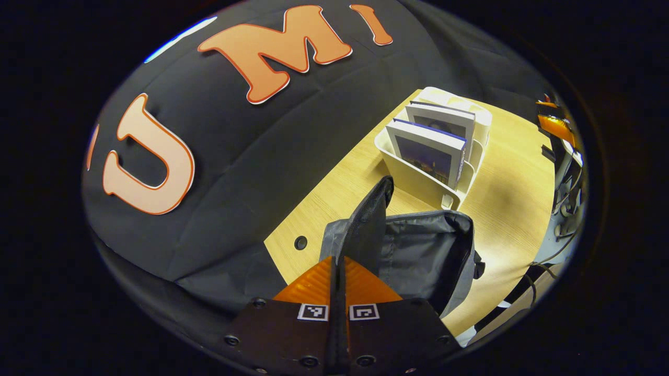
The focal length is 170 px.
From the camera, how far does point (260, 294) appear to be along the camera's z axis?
58.1 cm

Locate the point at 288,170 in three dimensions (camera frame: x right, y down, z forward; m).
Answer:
(-0.143, -0.073, 0.512)

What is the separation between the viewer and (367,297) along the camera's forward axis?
7.9 cm

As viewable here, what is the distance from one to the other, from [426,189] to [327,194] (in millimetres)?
350

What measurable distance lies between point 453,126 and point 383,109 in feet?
1.427

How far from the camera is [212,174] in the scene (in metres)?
0.342

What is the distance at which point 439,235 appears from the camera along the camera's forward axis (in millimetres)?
336

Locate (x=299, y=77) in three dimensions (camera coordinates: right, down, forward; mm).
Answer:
(-90, -333, 333)

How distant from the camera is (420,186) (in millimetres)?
368

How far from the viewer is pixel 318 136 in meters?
0.504

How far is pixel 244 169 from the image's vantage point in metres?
0.403

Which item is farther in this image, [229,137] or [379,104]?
[379,104]

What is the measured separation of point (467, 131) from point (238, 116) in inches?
19.83

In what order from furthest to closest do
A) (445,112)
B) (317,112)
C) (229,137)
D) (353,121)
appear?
(353,121)
(317,112)
(229,137)
(445,112)

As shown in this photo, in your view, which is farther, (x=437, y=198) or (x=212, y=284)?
(x=212, y=284)

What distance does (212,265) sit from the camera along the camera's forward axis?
1.567 feet

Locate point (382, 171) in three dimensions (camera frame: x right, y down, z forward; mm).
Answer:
(166, -77, 551)

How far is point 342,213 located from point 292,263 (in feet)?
0.882

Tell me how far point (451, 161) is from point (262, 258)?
78.4 centimetres

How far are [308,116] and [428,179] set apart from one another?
370 millimetres

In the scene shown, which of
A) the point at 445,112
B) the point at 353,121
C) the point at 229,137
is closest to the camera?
the point at 445,112

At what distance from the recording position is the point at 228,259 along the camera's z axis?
0.526 m

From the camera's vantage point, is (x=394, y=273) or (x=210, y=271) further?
(x=210, y=271)
